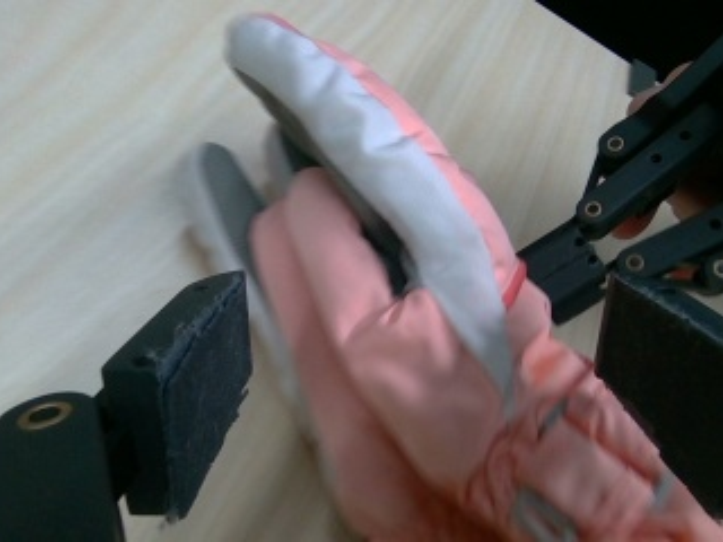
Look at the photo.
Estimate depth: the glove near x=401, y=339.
131mm

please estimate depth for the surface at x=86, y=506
49mm

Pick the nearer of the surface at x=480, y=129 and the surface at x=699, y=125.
the surface at x=699, y=125

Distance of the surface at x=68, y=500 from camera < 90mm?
yes

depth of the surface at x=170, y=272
179mm

